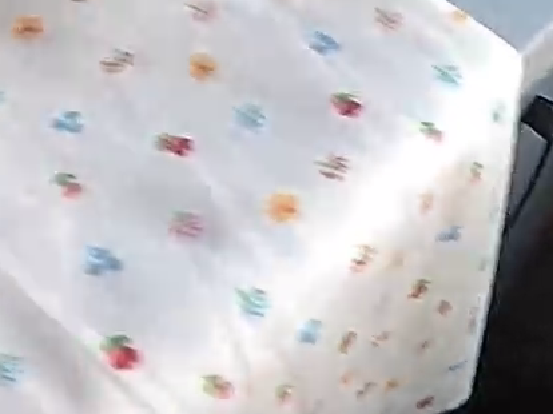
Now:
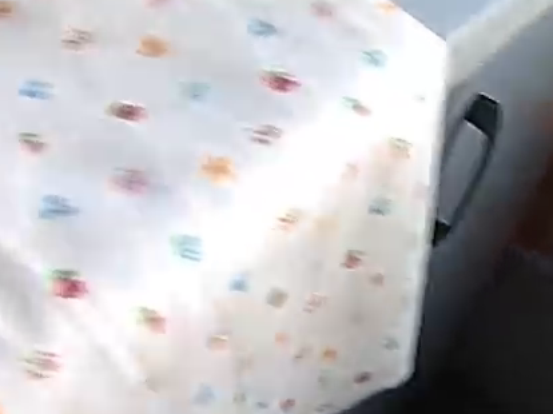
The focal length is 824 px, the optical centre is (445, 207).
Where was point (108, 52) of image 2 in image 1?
[151, 76]
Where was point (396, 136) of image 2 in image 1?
[469, 160]
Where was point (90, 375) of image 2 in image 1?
out of view
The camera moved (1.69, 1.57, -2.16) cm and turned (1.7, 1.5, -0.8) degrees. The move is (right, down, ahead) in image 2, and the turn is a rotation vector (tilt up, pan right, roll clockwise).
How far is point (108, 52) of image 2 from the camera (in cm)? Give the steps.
Same point in image 1: (151, 76)
Lens distortion: too large to triangulate
Estimated depth ≈ 22.2 cm
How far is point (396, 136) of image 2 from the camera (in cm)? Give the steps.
Same point in image 1: (469, 160)
Lens distortion: small
Corrected for the turn = (469, 160) rotated by (-1.7, -1.5, 0.8) degrees = (448, 185)
Parallax in x = 448 − 396 = 52 px
Pixels from centre = 448 − 445 = 3 px
Depth = (focal length × move right − pixels from centre × move ahead) / parallax = (824 × 1.69 − 3 × (-2.16)) / 52 = (1392.56 − (-6.48)) / 52 = 1399.04 / 52 = 26.9 cm
